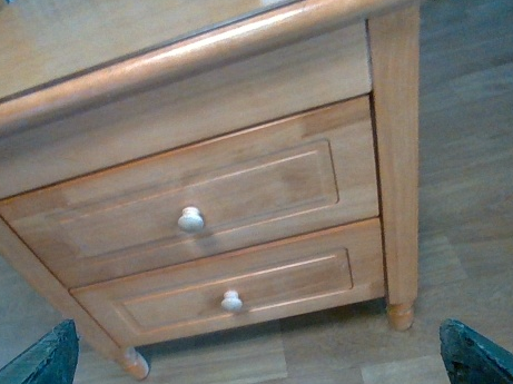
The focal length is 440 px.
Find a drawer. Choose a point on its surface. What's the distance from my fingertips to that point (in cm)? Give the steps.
Where the fingertips would meet: at (249, 330), depth ≈ 10.0 cm
Drawer: at (296, 175), depth ≈ 42.3 cm
Forward = object depth − fingertip depth = 42.3 − 10.0 = 32.3 cm
Right of the fingertips ≈ 7.0 cm
Down from the fingertips ≈ -7.6 cm
Straight-line distance = √(forward² + right² + down²) = √(32.3² + 7.0² + (-7.6)²) = 33.9 cm
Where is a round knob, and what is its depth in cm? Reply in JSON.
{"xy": [189, 223], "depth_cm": 43.8}
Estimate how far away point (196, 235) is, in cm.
47.8
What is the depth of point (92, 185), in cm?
42.6
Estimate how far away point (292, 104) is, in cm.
36.8
